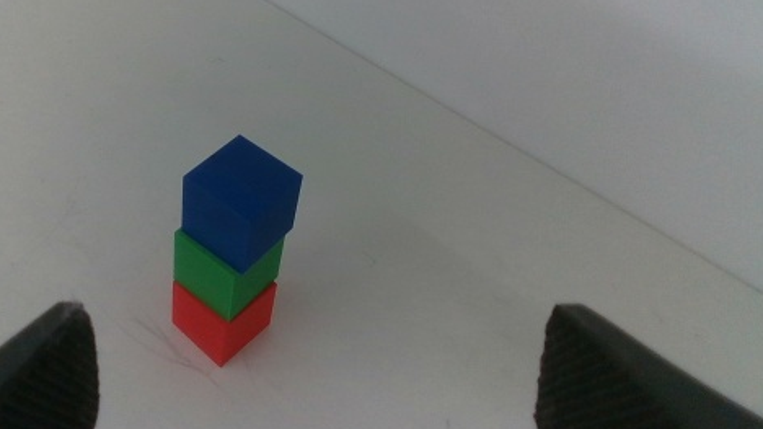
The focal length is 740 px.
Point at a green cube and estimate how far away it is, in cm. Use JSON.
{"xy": [224, 287], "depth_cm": 45.0}
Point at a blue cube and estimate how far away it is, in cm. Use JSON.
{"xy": [242, 186], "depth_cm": 41.3}
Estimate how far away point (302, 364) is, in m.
0.53
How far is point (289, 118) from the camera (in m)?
0.70
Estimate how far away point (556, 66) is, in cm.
64.6
